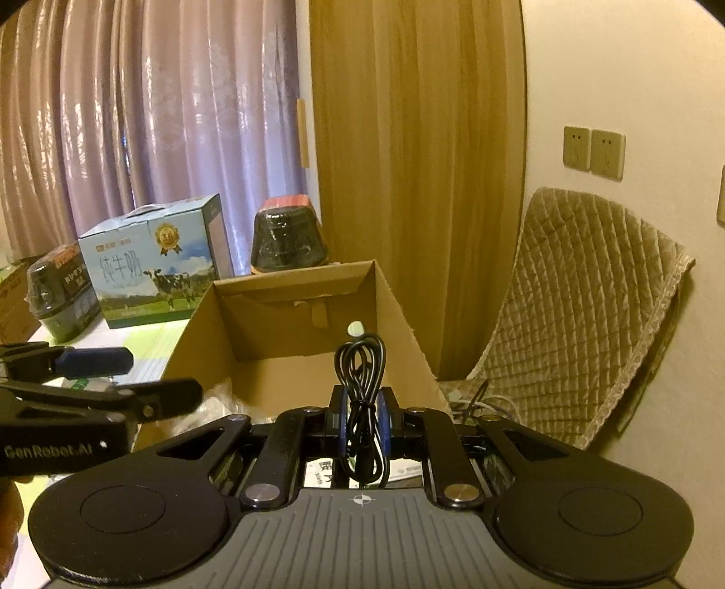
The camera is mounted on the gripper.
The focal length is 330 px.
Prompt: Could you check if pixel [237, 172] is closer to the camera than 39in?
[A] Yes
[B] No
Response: B

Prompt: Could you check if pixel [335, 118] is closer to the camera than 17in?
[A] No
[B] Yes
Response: A

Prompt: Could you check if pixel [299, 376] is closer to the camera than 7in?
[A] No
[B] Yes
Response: A

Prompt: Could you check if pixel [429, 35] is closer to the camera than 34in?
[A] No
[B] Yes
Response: B

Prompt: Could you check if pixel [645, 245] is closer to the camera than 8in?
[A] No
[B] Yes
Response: A

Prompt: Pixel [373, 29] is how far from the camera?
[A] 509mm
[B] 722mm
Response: A

